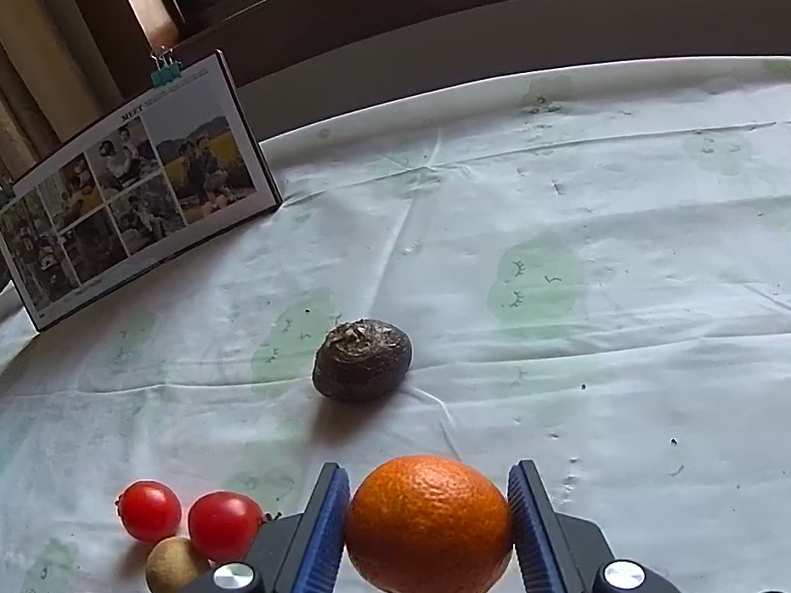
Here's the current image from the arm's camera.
From where the picture was taken, the red tomato @ (147,509) is about 18.2 cm away.
To grasp the dark wrinkled fruit, the gripper must open about 3.7 cm.
